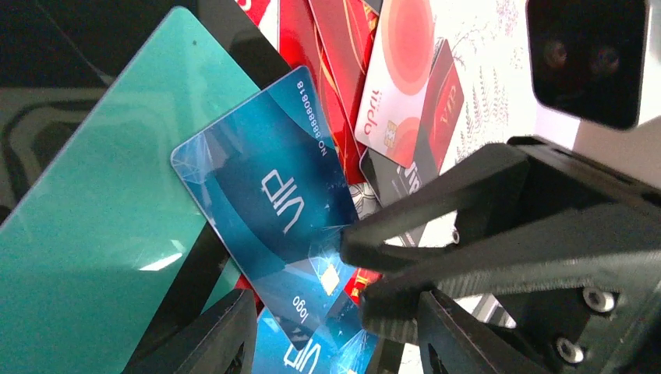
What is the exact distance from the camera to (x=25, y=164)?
0.058 metres

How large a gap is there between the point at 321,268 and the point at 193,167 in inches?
2.55

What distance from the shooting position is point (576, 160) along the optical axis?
12.6 cm

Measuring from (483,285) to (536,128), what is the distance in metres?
0.472

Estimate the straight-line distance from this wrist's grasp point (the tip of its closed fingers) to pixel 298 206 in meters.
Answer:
0.036

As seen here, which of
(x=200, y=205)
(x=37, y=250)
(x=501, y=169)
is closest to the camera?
(x=37, y=250)

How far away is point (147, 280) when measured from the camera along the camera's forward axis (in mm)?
77

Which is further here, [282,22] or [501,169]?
[501,169]

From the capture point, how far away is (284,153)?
10.5 cm

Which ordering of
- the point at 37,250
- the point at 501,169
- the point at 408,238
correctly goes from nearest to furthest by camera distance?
1. the point at 37,250
2. the point at 501,169
3. the point at 408,238

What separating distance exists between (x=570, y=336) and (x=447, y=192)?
0.057 metres

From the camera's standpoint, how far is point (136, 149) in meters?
0.072

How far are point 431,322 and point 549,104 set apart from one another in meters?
0.094

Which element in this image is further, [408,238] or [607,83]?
[408,238]

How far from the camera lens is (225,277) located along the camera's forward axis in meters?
0.094

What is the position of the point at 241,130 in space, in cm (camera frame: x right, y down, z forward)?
(-2.5, -1.5, 9.2)

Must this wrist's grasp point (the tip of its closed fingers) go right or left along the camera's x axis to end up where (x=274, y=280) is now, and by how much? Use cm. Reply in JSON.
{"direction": "left", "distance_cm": 2.0}

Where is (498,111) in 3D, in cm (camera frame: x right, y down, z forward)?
(15.3, -6.8, 30.7)

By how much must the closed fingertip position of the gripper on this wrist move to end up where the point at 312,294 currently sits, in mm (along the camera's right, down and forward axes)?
(-9, 5, 29)

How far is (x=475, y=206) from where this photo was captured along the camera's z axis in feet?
0.451

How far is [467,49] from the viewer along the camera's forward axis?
0.222 m

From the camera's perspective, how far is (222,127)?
0.286ft

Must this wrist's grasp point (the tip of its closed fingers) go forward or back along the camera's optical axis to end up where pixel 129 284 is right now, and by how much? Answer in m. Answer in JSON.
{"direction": "back", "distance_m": 0.021}

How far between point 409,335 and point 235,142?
0.076 m

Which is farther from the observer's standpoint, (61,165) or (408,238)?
(408,238)

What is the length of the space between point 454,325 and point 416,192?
65 mm

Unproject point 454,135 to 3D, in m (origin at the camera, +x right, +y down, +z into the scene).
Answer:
(0.083, -0.034, 0.226)
